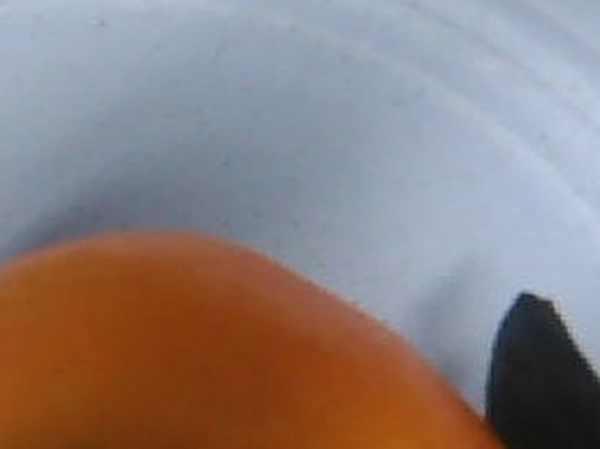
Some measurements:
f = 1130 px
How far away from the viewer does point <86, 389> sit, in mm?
Roughly 85 mm.
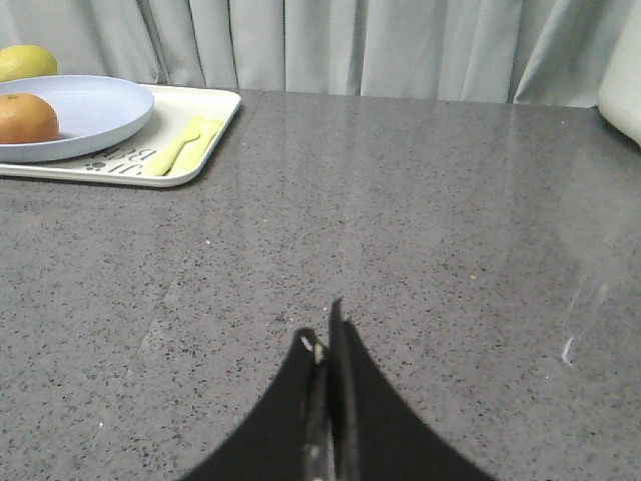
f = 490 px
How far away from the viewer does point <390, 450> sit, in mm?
Roughly 67 mm.
